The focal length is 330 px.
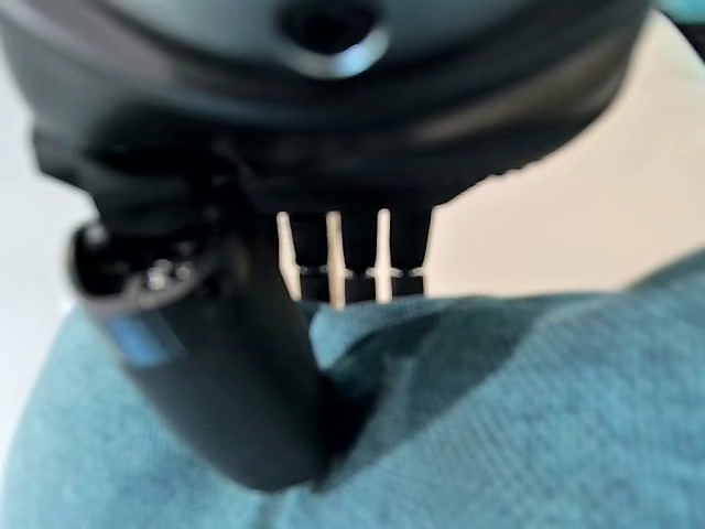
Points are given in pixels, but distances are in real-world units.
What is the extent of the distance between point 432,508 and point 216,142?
0.091 m

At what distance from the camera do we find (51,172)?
5.5 centimetres

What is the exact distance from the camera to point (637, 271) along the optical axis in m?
0.282

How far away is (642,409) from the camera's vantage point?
6.4 cm

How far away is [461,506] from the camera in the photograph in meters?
0.076

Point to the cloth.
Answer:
(530, 420)

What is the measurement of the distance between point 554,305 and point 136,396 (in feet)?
0.473

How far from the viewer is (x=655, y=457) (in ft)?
0.199

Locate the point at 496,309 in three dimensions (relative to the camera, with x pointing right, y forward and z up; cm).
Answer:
(3.9, 9.1, -0.9)

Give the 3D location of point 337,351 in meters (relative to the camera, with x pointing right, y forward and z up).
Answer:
(-0.005, 0.109, -0.025)

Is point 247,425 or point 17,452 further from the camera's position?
point 17,452

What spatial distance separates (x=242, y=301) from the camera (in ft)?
0.206

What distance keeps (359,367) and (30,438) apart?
14.0 centimetres

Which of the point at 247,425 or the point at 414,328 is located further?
the point at 414,328

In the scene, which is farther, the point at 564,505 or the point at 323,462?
the point at 323,462

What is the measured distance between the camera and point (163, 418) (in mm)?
73

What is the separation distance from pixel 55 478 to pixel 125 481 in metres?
0.034

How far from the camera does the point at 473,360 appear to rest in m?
0.086
